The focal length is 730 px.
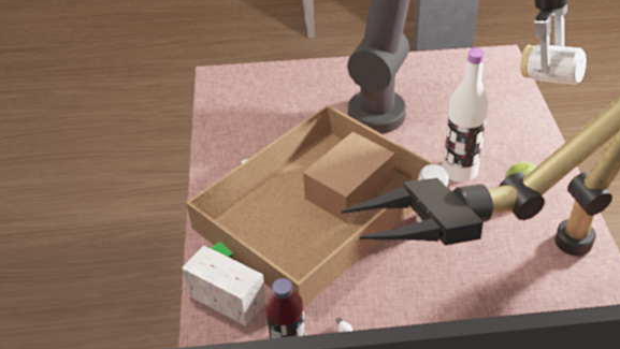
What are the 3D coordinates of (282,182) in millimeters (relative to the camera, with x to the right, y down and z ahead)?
(-59, 16, 1538)

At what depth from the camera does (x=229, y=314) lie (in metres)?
1.288

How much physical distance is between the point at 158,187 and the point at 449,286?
1647 millimetres

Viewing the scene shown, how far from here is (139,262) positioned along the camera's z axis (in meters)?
2.484

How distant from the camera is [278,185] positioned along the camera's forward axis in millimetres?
1531

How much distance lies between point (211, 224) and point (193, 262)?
11.0cm

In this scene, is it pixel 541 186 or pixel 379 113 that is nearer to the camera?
pixel 541 186

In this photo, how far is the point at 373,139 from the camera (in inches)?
60.85

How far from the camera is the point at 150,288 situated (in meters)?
2.402

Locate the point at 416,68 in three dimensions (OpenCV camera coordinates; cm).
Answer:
(26.8, -26.8, 182.0)

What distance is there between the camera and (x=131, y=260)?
2.492 metres

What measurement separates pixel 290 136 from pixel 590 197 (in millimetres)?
623

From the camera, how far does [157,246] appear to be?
2.533 meters

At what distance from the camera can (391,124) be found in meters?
1.625

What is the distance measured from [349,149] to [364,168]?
63 mm
